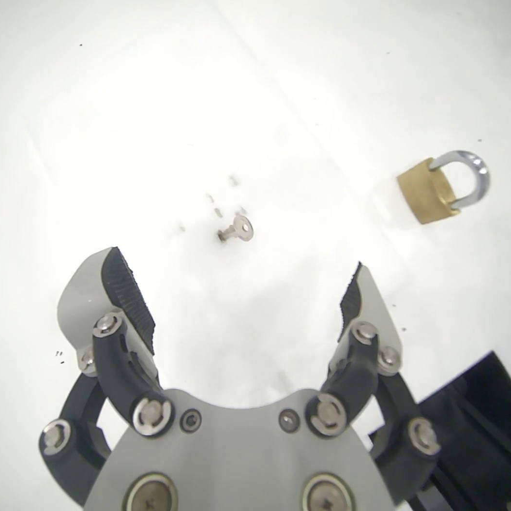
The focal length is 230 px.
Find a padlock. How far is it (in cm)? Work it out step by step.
Location: (431, 199)
Edge pixels: (408, 203), (485, 164)
Size in pixels = sqrt((485 - 408)^2 + (203 - 164)^2) = 86 px
Real size ≈ 5.6 cm
Depth = focal length * real size / size in pixels = 230 * 5.6 / 86 = 15.0 cm
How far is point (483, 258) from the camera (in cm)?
18.1
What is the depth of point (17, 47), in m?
0.196
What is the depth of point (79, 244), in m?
0.187
